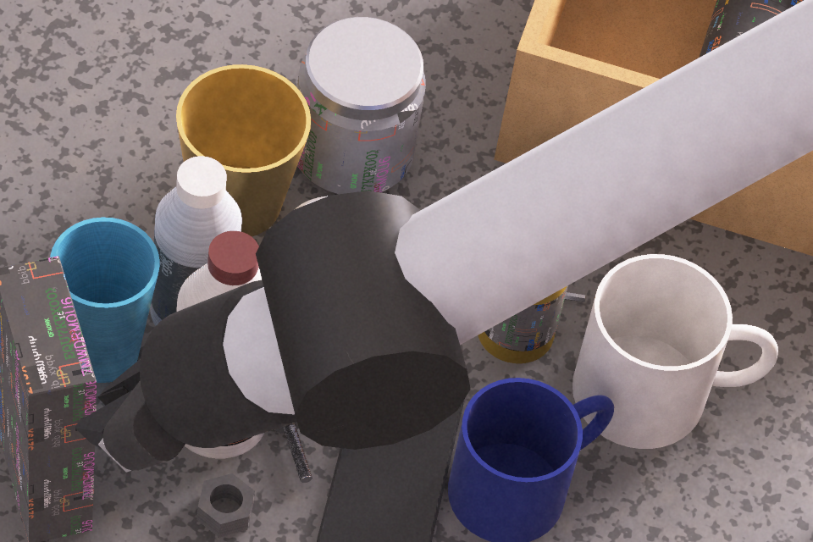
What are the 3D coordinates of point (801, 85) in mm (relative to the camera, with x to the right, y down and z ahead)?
(175, -82, 1337)

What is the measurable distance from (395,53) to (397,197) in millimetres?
617

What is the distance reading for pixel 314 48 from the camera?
6.420ft

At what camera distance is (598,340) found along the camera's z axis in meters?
1.870

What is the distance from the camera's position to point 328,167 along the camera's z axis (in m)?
1.988

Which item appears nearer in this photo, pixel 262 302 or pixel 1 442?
pixel 262 302

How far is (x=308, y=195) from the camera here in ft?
6.601

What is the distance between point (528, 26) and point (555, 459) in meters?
0.284

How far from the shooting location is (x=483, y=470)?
1.819m

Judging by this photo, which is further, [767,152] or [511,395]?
[511,395]

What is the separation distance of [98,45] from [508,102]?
0.291 m

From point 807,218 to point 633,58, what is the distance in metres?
0.188

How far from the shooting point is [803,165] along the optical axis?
76.91 inches

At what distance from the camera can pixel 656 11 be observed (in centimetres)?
212.8

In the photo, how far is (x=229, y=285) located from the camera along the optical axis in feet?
5.786

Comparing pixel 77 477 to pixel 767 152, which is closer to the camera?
pixel 767 152

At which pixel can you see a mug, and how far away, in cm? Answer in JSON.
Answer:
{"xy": [519, 457], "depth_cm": 190.9}

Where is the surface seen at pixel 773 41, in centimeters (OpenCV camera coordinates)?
(16.4, -10.2, 134.5)
